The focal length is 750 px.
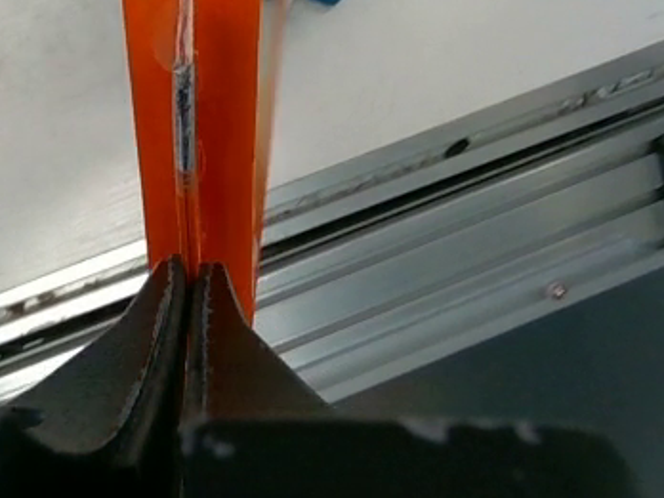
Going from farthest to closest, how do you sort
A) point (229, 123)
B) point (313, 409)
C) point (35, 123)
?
point (35, 123) → point (229, 123) → point (313, 409)

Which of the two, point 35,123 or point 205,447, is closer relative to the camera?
point 205,447

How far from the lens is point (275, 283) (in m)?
0.412

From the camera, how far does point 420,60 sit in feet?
1.318

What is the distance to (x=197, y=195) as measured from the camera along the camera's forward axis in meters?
0.135

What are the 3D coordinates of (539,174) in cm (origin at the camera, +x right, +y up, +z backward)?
(11.5, 4.3, -43.9)

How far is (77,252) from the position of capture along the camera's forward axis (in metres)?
0.375

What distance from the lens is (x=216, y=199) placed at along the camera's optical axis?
0.459 feet

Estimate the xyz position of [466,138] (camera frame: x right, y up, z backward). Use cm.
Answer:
(7.3, 6.2, -42.4)

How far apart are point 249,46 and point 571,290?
38.0cm

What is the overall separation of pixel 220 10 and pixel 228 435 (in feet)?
0.314

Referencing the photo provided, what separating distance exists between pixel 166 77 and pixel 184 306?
0.126 feet

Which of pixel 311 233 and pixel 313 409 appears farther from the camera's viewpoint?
pixel 311 233

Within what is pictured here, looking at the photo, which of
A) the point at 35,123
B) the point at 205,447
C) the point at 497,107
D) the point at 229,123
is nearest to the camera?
the point at 205,447

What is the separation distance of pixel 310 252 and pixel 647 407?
0.245 m

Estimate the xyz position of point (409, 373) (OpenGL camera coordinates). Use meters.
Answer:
(0.043, -0.071, -0.451)

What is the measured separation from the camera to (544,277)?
459mm

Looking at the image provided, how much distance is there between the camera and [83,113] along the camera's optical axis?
0.357m

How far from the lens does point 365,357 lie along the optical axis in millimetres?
440

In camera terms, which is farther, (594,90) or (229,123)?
(594,90)

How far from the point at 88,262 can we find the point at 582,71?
28.9 cm

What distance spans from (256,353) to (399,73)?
0.326 meters

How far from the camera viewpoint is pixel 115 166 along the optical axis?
36.9cm
